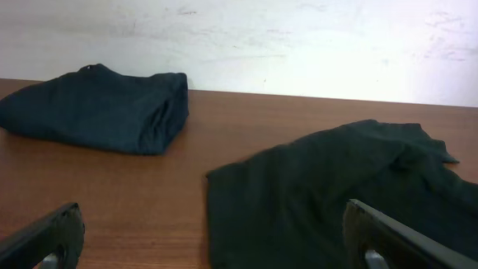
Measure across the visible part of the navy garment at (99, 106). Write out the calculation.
Real size ≈ 28.4 cm
Opposite edges: (6, 96), (186, 116)
Size in the image = √((186 - 6)² + (116 - 96)²) = 181 px
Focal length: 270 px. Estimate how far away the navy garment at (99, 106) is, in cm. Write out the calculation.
Depth = focal length · real size / size in the image = 270 · 28.4 / 181 = 42.4 cm
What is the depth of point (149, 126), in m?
0.405
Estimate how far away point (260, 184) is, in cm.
36.0
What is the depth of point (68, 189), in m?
0.330
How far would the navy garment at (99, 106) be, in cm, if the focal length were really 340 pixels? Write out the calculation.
Depth = focal length · real size / size in the image = 340 · 28.4 / 181 = 53.3 cm
